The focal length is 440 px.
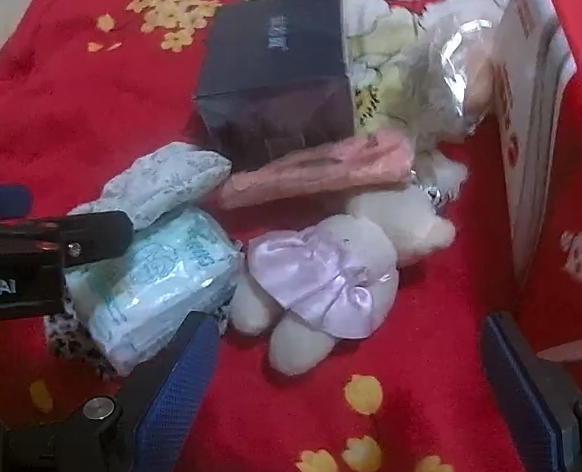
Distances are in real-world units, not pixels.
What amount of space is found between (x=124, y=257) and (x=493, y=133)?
0.653 feet

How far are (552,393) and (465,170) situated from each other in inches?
6.29

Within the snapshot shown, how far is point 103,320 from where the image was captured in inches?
6.91

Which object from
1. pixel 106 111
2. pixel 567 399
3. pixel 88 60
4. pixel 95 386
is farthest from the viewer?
pixel 88 60

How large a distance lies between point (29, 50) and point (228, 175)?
0.935 ft

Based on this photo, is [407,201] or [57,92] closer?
[407,201]

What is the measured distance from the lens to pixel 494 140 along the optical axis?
0.21 meters

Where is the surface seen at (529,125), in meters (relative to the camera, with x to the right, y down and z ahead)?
(0.102, -0.047, 0.166)

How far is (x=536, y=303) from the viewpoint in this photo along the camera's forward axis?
15.7 centimetres

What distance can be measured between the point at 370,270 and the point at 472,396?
72 millimetres

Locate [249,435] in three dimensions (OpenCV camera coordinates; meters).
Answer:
(-0.020, 0.089, 0.182)

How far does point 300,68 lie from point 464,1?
15.7 cm

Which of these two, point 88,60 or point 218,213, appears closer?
point 218,213

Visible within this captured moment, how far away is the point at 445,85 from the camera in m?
0.19

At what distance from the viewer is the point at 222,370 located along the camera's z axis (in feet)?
0.64

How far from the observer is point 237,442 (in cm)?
18.2

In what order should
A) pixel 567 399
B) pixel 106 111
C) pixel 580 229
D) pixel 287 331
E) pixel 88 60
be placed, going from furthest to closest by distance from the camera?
1. pixel 88 60
2. pixel 106 111
3. pixel 287 331
4. pixel 580 229
5. pixel 567 399

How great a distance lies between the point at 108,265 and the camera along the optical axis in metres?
0.19

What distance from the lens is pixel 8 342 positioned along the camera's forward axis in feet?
0.73

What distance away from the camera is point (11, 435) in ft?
0.24

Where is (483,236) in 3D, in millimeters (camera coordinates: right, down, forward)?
(94, 1, 201)

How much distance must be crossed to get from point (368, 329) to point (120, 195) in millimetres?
126

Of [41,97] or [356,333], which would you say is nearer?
[356,333]
